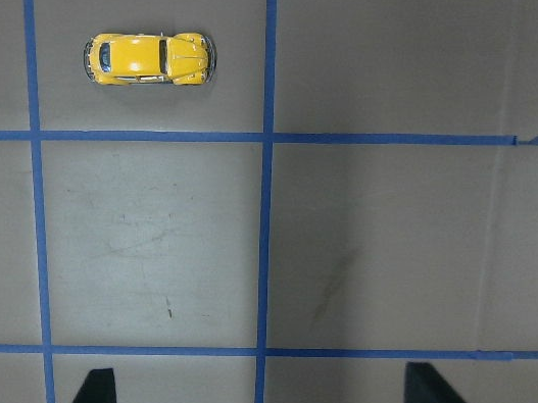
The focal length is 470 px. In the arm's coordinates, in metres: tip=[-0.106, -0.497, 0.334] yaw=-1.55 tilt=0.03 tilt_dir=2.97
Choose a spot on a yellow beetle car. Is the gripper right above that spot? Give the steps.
Yellow beetle car: at (116, 58)
Spot straight below the gripper: (236, 215)
Offset right in the image ≈ -0.109 m
Offset up in the image ≈ 0.157 m
Image right, in the arm's axes = (cos(yaw), sin(yaw)) = (cos(-1.55), sin(-1.55)) = (0.021, -1.000)
Image up, in the arm's axes = (-sin(yaw), cos(yaw)) = (1.000, 0.021)
Move = offset right × image right + offset up × image up = -0.109 × (0.021, -1.000) + 0.157 × (1.000, 0.021) = (0.155, 0.112) m
Target = tip + move = (-0.106, -0.497) + (0.155, 0.112) = (0.049, -0.385) m
Length of the move = √(0.155² + 0.112²) = 0.191 m
Lined up (within 0.02 m)? 0.191 ≥ 0.02, so no
